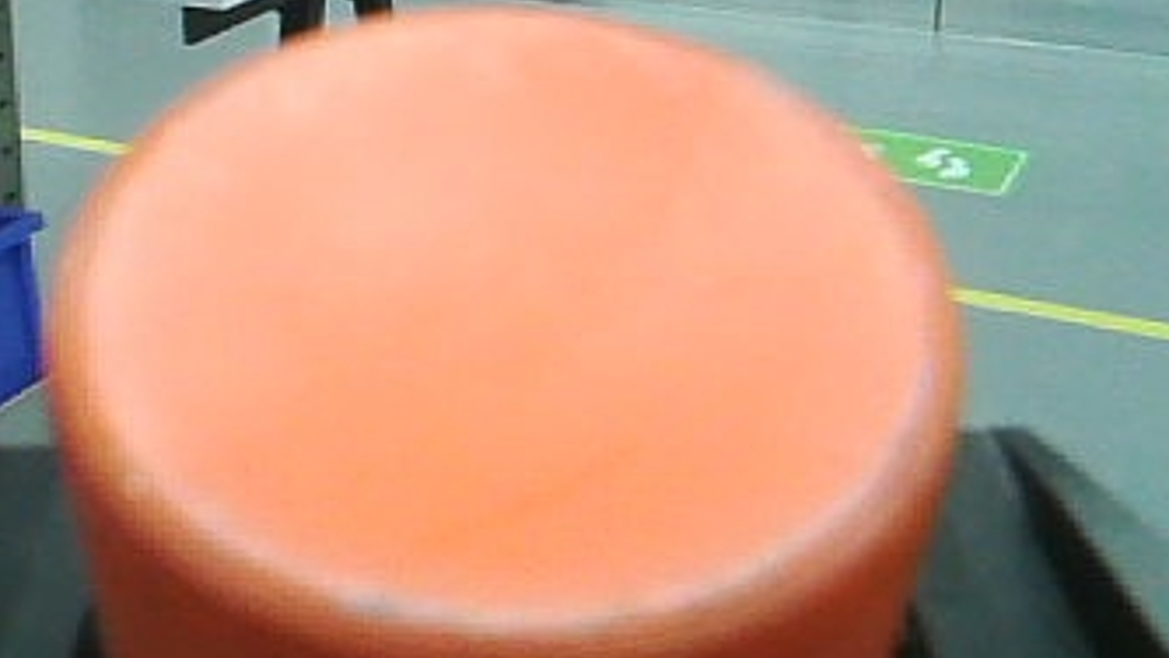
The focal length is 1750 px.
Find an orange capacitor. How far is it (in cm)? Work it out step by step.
Location: (502, 488)
Edge pixels: (75, 491), (943, 491)
Apparent size = 943 − 75 = 868 px
Actual size ≈ 3.7 cm
Depth = focal length × actual size ÷ apparent size = 1750 × 3.7 ÷ 868 = 7.5 cm
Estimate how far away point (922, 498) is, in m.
0.075
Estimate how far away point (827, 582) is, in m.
0.071
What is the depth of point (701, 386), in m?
0.076
